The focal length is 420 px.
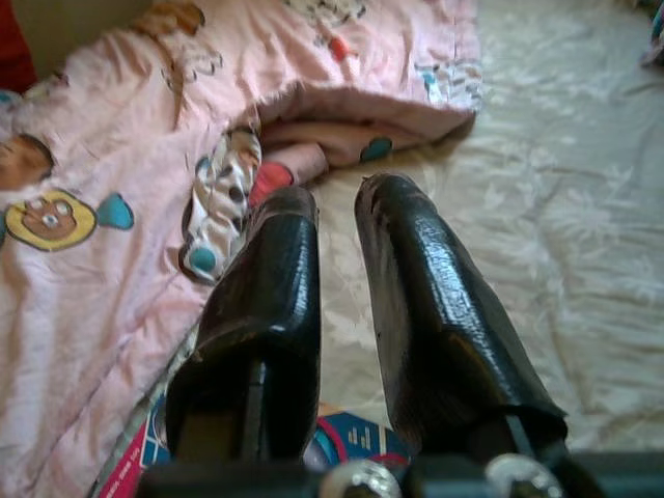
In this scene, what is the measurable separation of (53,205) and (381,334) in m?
0.441

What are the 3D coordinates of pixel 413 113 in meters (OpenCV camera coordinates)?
(0.114, -0.178, 0.551)

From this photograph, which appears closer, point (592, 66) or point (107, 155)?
point (107, 155)

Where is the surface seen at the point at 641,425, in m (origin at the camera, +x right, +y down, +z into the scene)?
(0.272, 0.155, 0.355)

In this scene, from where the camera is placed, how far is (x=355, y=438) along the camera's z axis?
327mm

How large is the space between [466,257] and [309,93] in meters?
0.480

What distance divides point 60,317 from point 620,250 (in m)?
0.599

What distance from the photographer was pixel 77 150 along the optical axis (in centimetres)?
52.1

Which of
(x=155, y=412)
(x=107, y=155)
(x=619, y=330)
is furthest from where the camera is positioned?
(x=107, y=155)

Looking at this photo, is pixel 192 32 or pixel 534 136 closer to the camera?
pixel 534 136

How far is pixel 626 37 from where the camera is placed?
82.3cm

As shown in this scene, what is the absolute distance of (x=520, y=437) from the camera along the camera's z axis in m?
0.064

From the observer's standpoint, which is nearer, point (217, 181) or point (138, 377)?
point (138, 377)

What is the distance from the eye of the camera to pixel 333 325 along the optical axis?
1.336ft

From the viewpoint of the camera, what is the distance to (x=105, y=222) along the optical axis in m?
0.420

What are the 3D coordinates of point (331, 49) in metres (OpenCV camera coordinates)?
(0.006, -0.352, 0.734)

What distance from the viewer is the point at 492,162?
58.0 centimetres

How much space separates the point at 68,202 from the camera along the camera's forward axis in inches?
16.70

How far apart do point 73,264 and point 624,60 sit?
3.145 feet

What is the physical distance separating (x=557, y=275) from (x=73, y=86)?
2.350ft

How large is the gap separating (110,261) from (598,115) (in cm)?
73.1

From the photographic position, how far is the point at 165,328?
1.218 feet

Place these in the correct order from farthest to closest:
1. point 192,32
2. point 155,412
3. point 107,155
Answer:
point 192,32
point 107,155
point 155,412
